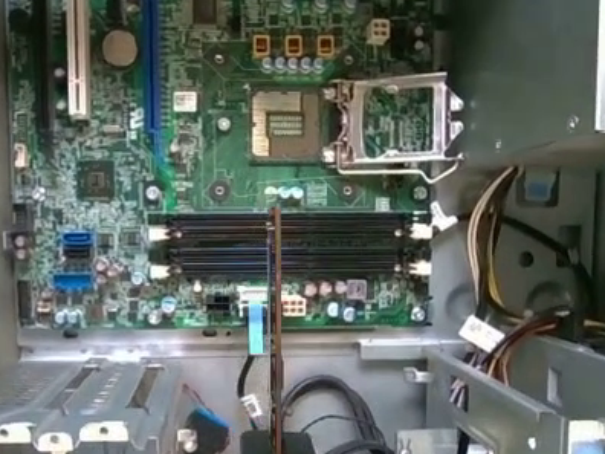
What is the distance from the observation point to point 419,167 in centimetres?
36.9

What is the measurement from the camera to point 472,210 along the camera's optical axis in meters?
0.38

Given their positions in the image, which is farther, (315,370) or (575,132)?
(315,370)

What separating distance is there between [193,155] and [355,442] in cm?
19.6

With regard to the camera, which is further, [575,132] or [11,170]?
[11,170]

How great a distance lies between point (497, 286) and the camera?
0.39 meters

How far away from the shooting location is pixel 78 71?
0.33m

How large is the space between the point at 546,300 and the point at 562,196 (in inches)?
2.57

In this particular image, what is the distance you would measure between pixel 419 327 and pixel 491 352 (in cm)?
5.1

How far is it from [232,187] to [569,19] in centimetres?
18.5

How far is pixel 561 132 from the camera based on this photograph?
0.838ft

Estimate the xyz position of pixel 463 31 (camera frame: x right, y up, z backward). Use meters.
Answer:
(0.088, 0.107, -0.356)

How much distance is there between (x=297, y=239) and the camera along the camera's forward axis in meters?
0.36

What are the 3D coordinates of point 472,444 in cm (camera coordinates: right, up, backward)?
(10.4, -13.3, -37.0)

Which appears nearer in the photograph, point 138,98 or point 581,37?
point 581,37

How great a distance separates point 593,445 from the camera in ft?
0.75

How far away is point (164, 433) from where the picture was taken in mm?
240
